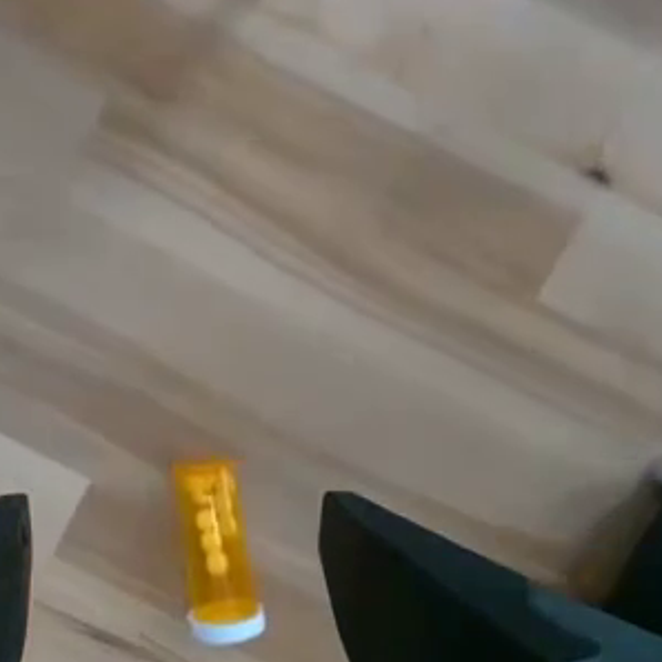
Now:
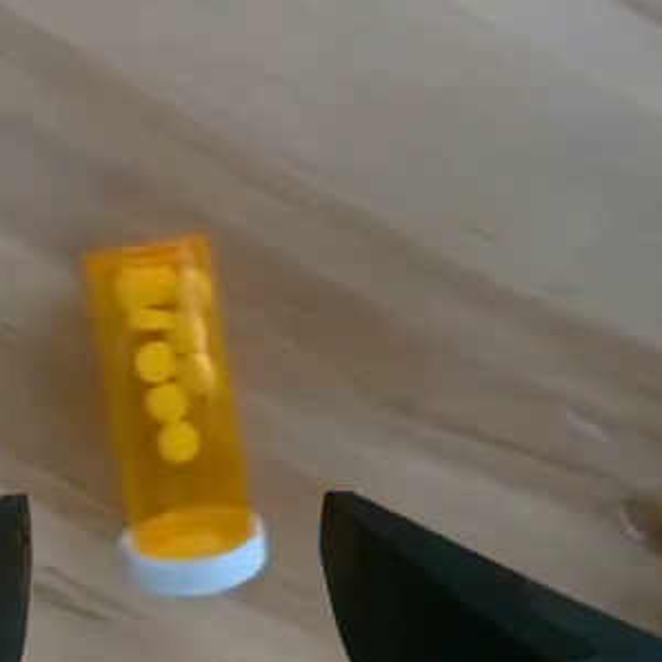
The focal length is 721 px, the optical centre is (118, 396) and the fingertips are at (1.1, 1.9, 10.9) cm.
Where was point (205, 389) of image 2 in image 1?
[231, 534]
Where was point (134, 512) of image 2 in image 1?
[192, 601]
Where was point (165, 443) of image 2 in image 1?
[210, 563]
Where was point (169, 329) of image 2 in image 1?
[212, 503]
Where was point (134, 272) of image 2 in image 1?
[195, 474]
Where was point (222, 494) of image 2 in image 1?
[241, 591]
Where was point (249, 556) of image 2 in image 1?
[256, 624]
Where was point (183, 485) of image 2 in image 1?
[219, 586]
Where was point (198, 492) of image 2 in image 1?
[228, 590]
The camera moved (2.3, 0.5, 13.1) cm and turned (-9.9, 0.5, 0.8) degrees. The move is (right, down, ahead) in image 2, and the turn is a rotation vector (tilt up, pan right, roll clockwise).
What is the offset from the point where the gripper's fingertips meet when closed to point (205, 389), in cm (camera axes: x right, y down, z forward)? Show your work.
Same point in image 1: (231, 534)
Lens distortion: small
Corrected for the turn = (231, 534) rotated by (9.9, -0.5, -0.8) degrees = (224, 406)
Disparity in x = 224 - 205 = 19 px
Pixels from centre = 224 - 118 = 106 px
Depth = (focal length * move right - pixels from centre * move ahead) / disparity = (721 * 2.3 - 106 * 13.1) / 19 = (1658.3 - 1388.6) / 19 = 269.7 / 19 = 14.2 cm
Right of the camera = (x - centre x) * depth / focal length = (205 - 118) * 14.2 / 721 = 1.7 cm
Down from the camera = (y - centre y) * depth / focal length = (389 - 396) * 14.2 / 721 = -0.1 cm
Offset = (right, down, depth) - fingertips = (1.7, -0.1, 14.2) - (1.1, 1.9, 10.9) = (0.6, -2.0, 3.3) cm
Between the fingers? no
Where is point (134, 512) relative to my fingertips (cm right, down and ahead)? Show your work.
Same point in image 1: (192, 601)
Lens distortion: small
Corrected for the turn = (192, 601) rotated by (9.9, -0.5, -0.8) degrees = (185, 470)
Disparity in x = 185 - 134 = 51 px
Pixels from centre = 185 - 118 = 67 px
Depth = (focal length * move right - pixels from centre * move ahead) / disparity = (721 * 2.3 - 67 * 13.1) / 51 = (1658.3 - 877.7) / 51 = 780.6 / 51 = 15.3 cm
Right of the camera = (x - centre x) * depth / focal length = (134 - 118) * 15.3 / 721 = 0.3 cm
Down from the camera = (y - centre y) * depth / focal length = (512 - 396) * 15.3 / 721 = 2.5 cm
Offset = (right, down, depth) - fingertips = (0.3, 2.5, 15.3) - (1.1, 1.9, 10.9) = (-0.8, 0.6, 4.4) cm
Between the fingers? no
